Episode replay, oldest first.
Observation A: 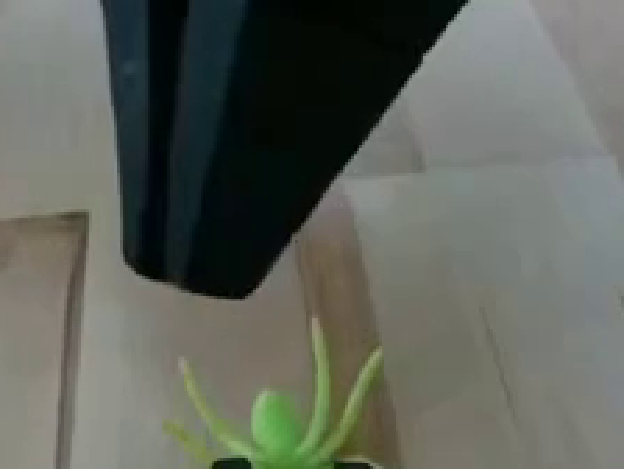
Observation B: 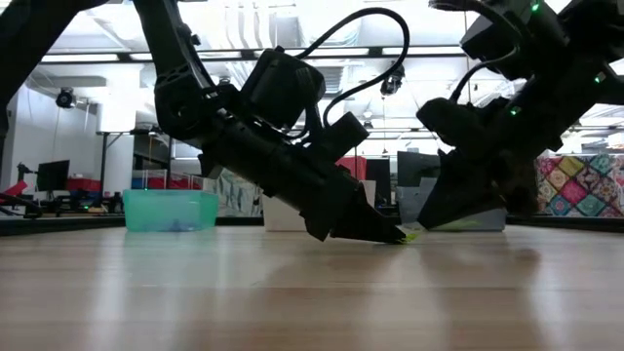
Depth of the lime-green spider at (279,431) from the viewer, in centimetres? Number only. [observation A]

11.4

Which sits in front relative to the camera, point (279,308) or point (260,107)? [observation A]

point (260,107)

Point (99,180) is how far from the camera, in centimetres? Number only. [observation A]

15.6

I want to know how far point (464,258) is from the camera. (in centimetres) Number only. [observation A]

13.9

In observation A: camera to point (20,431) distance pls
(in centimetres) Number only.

11.9

